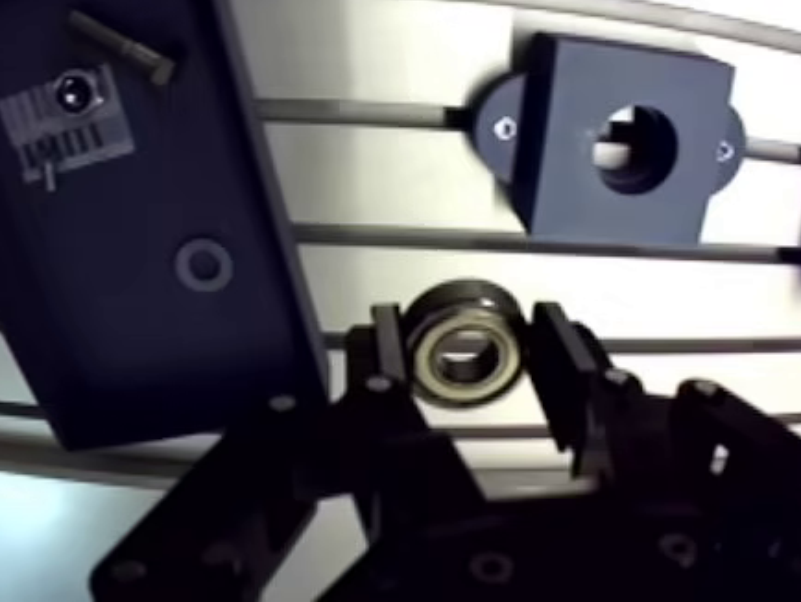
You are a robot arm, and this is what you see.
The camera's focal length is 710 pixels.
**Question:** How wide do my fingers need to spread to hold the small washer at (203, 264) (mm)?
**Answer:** ~24 millimeters

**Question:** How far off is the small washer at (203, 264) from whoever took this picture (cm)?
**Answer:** ~28.2 centimeters

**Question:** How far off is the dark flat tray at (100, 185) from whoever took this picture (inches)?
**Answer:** ~10.5 inches

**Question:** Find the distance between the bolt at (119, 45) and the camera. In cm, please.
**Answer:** ~23.4 centimeters

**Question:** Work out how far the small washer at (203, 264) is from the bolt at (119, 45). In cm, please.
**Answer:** ~9.4 centimeters

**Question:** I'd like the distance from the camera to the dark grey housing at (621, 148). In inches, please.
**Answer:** ~10.5 inches

